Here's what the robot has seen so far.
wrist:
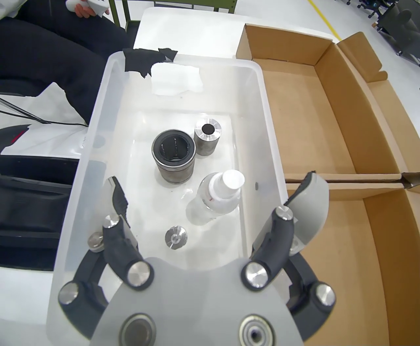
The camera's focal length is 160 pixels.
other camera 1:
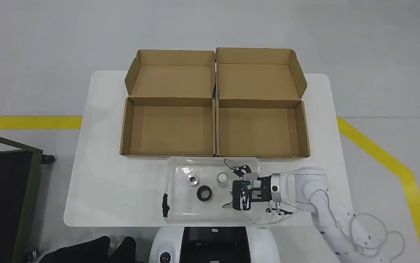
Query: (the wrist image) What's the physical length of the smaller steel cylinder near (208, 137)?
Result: 6.0 cm
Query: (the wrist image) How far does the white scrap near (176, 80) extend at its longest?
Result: 7.1 cm
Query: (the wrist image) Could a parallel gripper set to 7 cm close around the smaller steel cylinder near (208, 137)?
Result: yes
